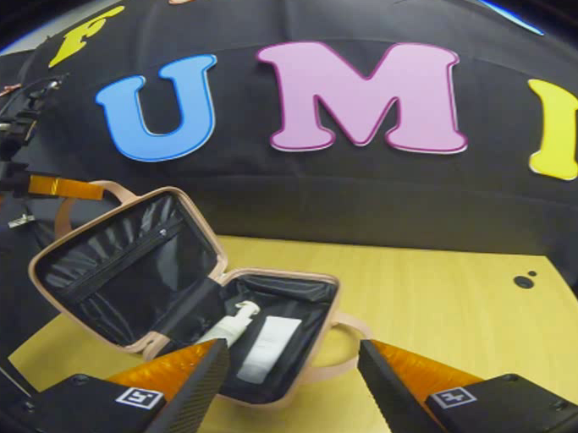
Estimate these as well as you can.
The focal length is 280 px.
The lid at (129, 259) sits 36.8 centimeters from the camera.
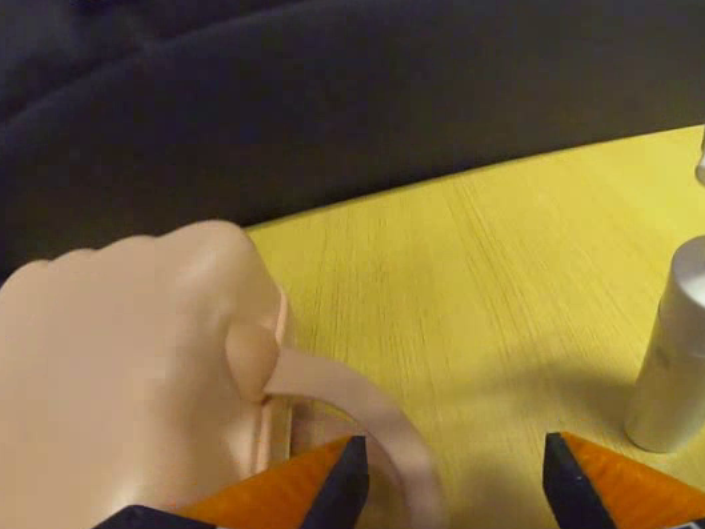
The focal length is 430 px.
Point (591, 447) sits 11.5 centimeters from the camera.
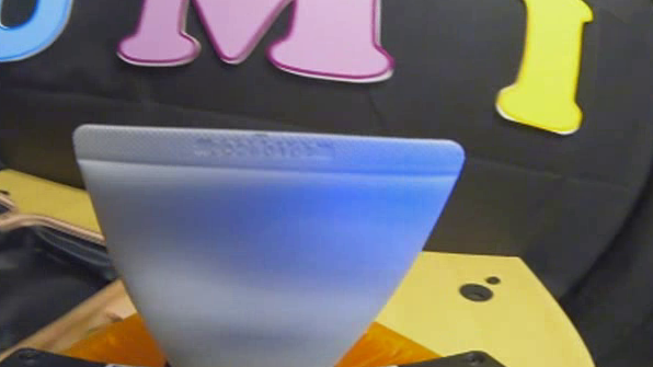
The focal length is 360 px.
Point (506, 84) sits 44.1 centimeters from the camera.
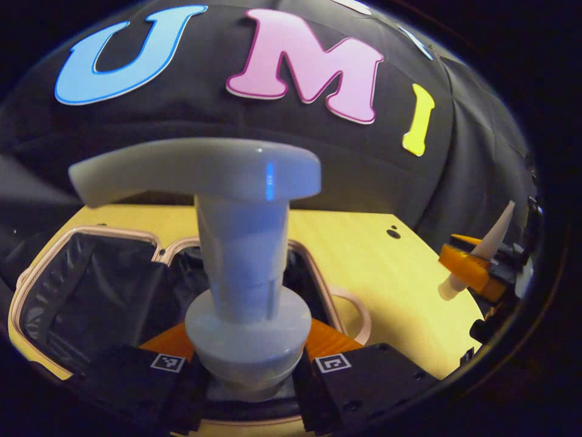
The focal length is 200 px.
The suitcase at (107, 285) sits 17.0 centimeters from the camera.
